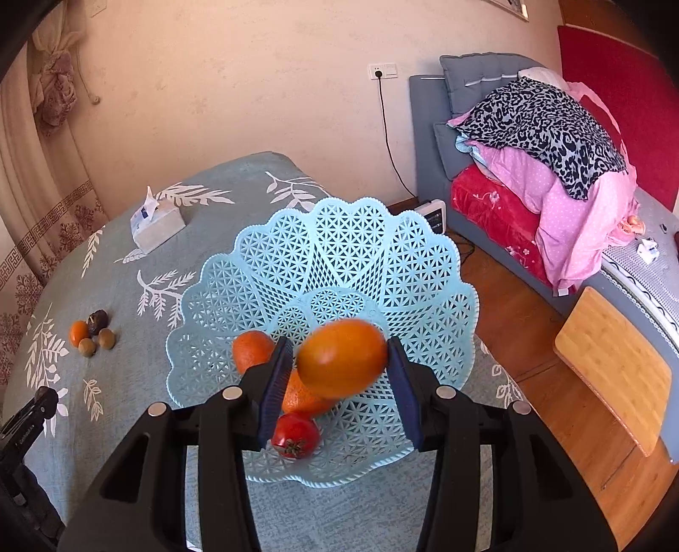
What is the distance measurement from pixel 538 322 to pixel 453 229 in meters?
0.719

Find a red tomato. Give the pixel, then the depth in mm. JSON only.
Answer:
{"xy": [296, 435], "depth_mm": 116}

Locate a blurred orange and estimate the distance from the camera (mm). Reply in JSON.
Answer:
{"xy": [342, 359], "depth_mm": 103}

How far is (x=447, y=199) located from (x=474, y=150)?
1.168 ft

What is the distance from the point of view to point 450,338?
5.45 inches

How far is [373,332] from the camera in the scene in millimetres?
111

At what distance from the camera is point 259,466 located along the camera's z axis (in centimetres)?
10.6

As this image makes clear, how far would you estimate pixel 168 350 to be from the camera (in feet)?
0.514

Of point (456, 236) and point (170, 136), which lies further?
point (456, 236)

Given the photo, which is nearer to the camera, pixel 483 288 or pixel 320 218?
pixel 320 218

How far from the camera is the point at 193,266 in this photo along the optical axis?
12.14 inches

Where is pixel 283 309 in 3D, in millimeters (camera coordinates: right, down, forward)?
(-47, 28, 229)

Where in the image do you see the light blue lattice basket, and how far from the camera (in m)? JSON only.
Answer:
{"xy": [340, 263], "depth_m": 0.233}

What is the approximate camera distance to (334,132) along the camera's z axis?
3.826ft

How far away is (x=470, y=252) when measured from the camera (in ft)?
4.198

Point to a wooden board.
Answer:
(615,365)

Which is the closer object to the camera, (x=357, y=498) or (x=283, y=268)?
(x=357, y=498)

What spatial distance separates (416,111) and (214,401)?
156.8 centimetres

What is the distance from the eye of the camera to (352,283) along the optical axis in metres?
0.226

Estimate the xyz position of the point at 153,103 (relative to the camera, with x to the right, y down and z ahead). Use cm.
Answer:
(-78.0, -74.7, 71.7)

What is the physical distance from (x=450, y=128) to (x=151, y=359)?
1469 millimetres
